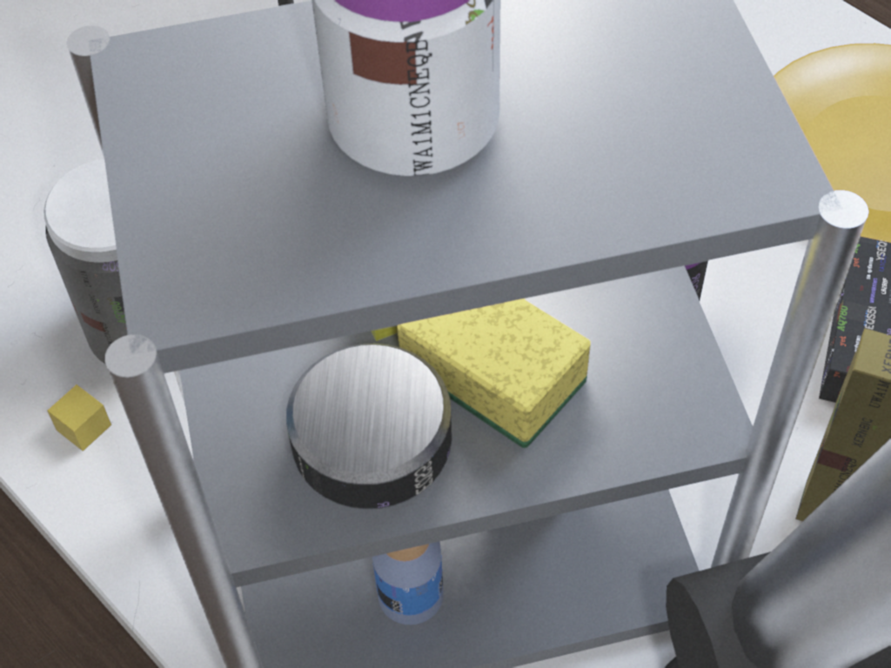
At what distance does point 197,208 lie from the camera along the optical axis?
0.588m

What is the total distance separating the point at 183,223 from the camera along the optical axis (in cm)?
58.4

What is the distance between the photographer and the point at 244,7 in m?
1.265

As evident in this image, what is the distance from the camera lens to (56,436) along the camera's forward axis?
1.012 metres

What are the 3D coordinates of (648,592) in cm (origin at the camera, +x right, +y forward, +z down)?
(13.1, 91.5, 16.8)

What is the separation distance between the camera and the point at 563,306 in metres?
0.801

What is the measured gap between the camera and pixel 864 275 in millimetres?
1029

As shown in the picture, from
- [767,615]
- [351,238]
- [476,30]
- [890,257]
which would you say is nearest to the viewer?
[476,30]

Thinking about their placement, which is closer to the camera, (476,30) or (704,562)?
(476,30)

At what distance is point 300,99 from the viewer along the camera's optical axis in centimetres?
62.3

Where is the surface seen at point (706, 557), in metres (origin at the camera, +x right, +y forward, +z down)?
(0.174, 0.946, 0.149)

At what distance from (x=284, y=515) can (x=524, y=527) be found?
0.256 meters

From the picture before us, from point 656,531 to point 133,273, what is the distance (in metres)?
0.482

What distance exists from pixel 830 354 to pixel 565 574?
25.3 cm

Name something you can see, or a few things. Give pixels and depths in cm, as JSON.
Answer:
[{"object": "block", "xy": [79, 417], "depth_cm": 98.7}, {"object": "can", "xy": [370, 425], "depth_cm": 71.8}]

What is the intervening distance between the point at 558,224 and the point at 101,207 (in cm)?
45.8

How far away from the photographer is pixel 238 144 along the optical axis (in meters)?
0.608
